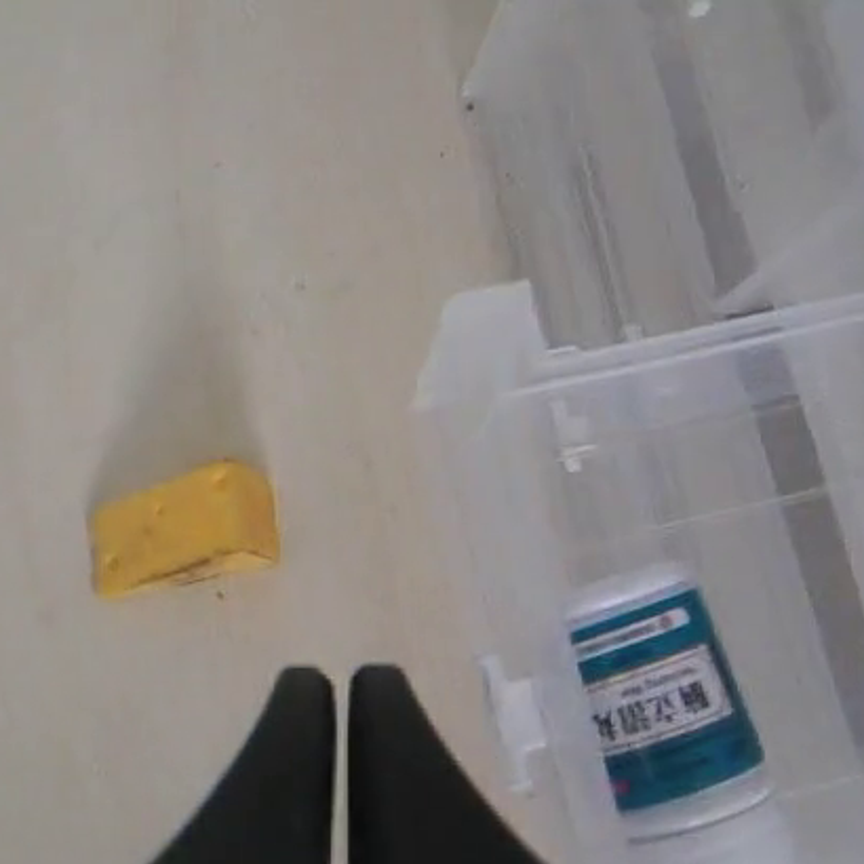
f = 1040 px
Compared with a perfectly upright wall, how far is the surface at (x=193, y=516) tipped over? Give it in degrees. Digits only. 52
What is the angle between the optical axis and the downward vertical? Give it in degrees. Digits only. 22
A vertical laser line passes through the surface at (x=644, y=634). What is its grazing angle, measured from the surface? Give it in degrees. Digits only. 77
